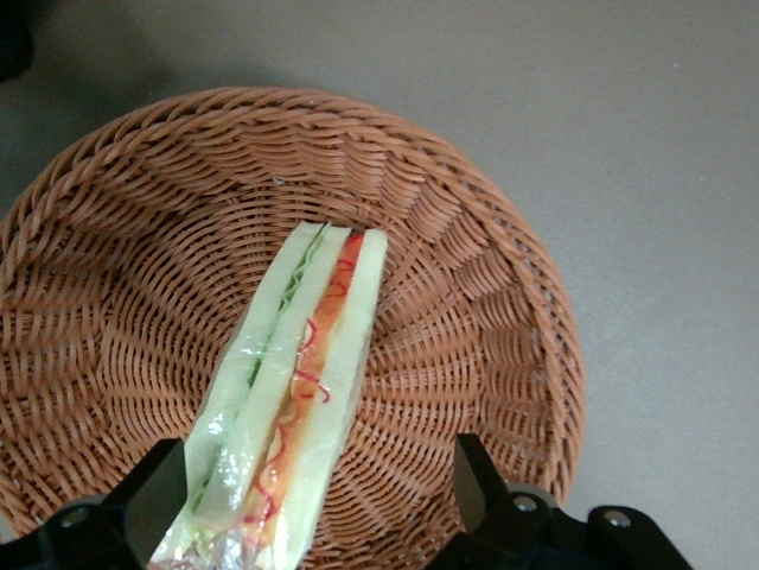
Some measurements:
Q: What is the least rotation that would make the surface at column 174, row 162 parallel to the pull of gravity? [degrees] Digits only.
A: 26
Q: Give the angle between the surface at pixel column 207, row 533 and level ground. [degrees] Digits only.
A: 23
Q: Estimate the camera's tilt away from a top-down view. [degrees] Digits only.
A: 10
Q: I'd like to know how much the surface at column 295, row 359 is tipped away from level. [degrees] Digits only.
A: 46
